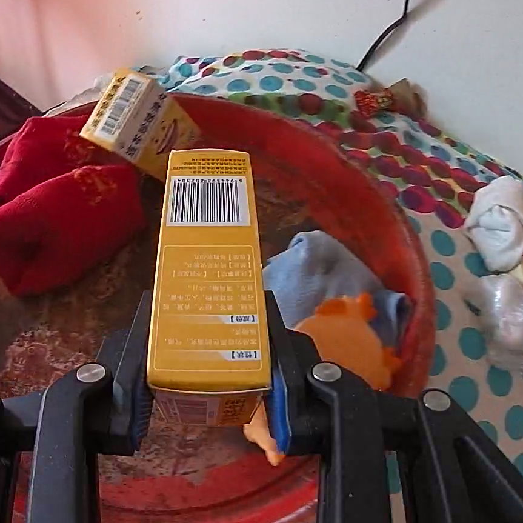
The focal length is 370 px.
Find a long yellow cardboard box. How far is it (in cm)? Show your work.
Location: (209, 269)
Edges: (153, 287), (262, 287)
Size in the image = 262 - 153 = 109 px
Actual size ≈ 2.8 cm
Distance from the camera = focal length * actual size / size in the image = 370 * 2.8 / 109 = 9.5 cm
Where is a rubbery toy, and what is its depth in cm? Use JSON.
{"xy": [354, 336], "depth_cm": 14.2}
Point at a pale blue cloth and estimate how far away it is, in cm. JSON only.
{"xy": [324, 275], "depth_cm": 18.1}
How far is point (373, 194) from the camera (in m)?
0.234
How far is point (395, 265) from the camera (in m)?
0.204
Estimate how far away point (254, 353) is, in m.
0.080
